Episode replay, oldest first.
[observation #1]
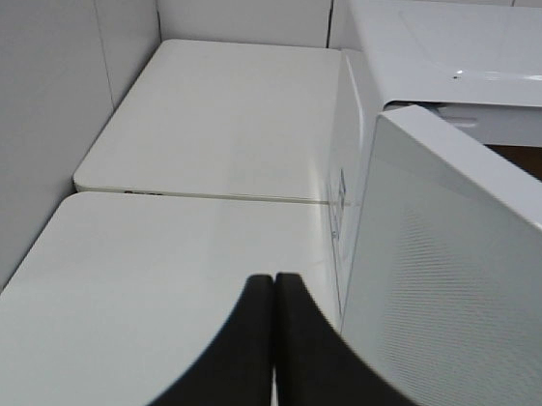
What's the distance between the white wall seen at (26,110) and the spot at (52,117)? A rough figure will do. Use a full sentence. Going straight from the white wall seen at (26,110) to the spot at (52,117) covers 64 mm.
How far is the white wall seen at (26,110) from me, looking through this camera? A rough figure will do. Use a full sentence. The estimated depth of the white wall seen at (26,110) from the camera is 551 mm.
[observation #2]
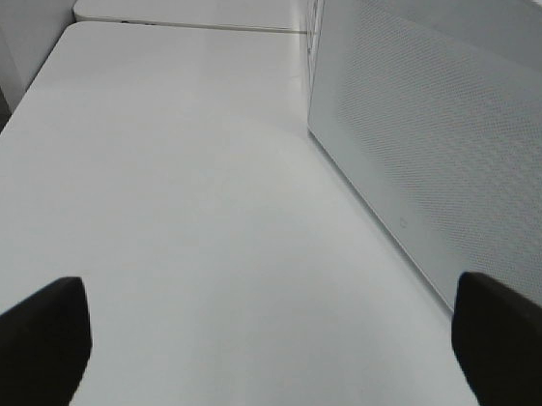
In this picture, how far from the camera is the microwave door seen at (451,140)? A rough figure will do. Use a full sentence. From the lens, the microwave door seen at (451,140) is about 321 mm away.
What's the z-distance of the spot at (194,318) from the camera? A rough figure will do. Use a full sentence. The estimated depth of the spot at (194,318) from the camera is 378 mm.
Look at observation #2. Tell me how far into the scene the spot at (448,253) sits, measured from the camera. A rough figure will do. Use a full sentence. The distance between the lens and the spot at (448,253) is 365 mm.
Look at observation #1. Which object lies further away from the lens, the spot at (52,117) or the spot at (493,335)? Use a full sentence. Checking the spot at (52,117) against the spot at (493,335), the farther from the camera turns out to be the spot at (52,117).
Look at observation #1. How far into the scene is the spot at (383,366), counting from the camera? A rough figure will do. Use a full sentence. The camera is separated from the spot at (383,366) by 380 mm.
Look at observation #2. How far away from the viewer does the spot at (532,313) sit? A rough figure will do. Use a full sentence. The spot at (532,313) sits 97 mm from the camera.
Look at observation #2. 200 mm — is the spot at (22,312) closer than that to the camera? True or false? True.
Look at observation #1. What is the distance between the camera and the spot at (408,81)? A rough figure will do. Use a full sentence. The camera depth at the spot at (408,81) is 335 mm.
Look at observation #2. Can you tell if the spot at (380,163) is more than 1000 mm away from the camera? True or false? False.
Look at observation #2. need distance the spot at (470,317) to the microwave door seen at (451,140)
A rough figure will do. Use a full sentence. The distance from the spot at (470,317) to the microwave door seen at (451,140) is 231 mm.
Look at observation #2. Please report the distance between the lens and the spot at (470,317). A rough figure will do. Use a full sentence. The spot at (470,317) lies at roughly 113 mm from the camera.
